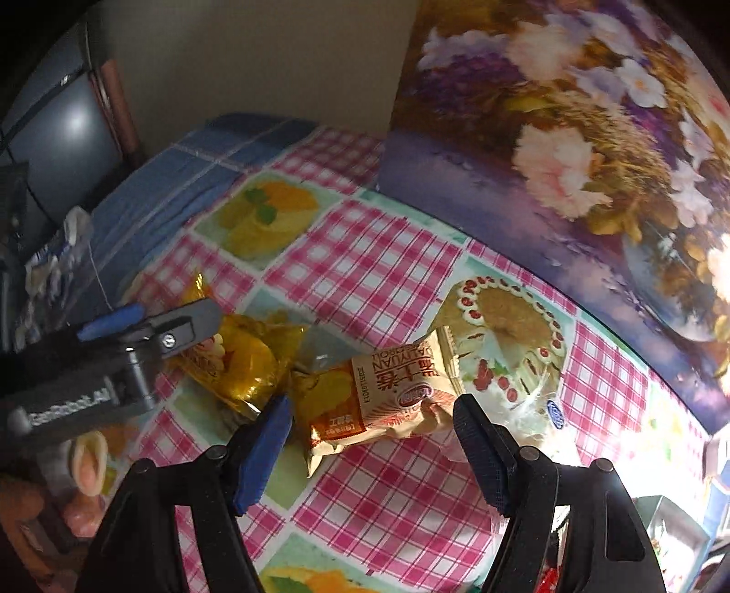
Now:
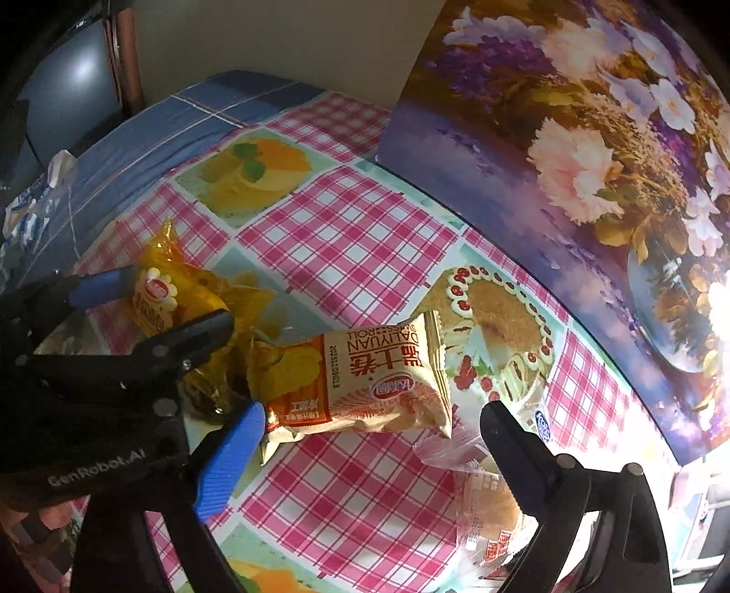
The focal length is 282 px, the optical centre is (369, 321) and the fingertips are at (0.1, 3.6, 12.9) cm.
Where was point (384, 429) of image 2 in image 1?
[413, 434]
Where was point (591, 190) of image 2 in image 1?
[577, 186]
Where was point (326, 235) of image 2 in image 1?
[343, 268]
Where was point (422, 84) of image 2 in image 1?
[408, 111]
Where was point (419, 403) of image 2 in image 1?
[439, 407]
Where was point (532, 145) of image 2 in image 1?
[516, 153]
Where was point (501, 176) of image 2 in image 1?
[493, 188]
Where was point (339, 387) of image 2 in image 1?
[369, 401]
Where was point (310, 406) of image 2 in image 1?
[346, 420]
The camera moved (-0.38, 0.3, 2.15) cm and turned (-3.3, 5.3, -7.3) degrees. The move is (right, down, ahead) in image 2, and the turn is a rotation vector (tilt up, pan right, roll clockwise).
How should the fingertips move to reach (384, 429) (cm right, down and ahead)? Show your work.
Match in image 1: (413, 434)
Lens distortion: too large to triangulate
Depth ≈ 12.5 cm
Right of the camera ≈ 0.7 cm
Down from the camera ≈ 5.1 cm
Offset = (right, down, depth) − fingertips = (0.7, 5.1, 12.5) − (0.1, 3.6, 12.9) = (0.6, 1.5, -0.4) cm
Between the fingers? maybe
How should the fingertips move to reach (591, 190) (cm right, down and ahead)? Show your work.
Match in image 1: (577, 186)
Lens distortion: too large to triangulate
Depth ≈ 14.2 cm
Right of the camera ≈ 16.4 cm
Down from the camera ≈ -9.6 cm
Offset = (right, down, depth) − fingertips = (16.4, -9.6, 14.2) − (0.1, 3.6, 12.9) = (16.3, -13.2, 1.3) cm
Between the fingers? no
